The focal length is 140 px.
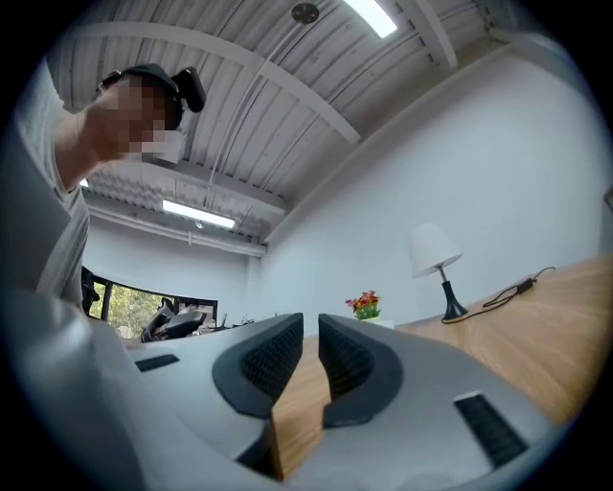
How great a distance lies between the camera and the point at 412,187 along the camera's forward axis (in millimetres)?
1093

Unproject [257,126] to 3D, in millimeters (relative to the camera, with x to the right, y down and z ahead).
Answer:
(-657, -1545, 1546)

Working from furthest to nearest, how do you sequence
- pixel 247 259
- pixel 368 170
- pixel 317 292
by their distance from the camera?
1. pixel 247 259
2. pixel 317 292
3. pixel 368 170

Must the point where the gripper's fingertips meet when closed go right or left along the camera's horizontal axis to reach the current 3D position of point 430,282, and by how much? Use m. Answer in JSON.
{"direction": "right", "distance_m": 0.933}

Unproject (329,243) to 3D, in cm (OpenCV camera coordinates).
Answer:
(29.0, -0.3, 181.7)

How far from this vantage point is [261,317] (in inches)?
115.87

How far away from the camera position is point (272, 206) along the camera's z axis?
8.319 feet

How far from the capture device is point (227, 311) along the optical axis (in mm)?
3052

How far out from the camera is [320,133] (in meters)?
1.73

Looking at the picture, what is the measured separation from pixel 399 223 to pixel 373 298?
2.955ft

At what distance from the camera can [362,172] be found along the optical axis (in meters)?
1.59

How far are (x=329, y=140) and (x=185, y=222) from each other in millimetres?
3374

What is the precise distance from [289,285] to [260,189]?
1779 mm

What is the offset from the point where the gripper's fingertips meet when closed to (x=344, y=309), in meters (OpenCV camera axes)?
(0.407, 0.656, 1.344)

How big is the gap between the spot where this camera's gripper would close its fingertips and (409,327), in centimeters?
64.4

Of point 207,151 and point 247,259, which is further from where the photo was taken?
point 247,259

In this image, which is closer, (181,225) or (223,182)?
(223,182)

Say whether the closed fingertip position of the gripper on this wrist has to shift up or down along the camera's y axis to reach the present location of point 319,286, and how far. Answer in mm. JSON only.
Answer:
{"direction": "down", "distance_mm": 499}

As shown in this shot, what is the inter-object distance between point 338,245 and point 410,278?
34.12 inches

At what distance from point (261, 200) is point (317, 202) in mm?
988

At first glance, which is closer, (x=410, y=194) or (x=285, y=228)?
(x=410, y=194)

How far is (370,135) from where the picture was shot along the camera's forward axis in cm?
141.9

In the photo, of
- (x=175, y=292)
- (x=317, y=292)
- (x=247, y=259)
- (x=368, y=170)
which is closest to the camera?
(x=368, y=170)

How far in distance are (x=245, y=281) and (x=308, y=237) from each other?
242.1 cm

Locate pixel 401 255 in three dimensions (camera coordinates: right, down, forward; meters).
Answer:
(0.807, 0.104, 1.103)

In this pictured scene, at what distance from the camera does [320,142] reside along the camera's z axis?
184.4 cm

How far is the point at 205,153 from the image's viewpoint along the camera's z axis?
1729 millimetres
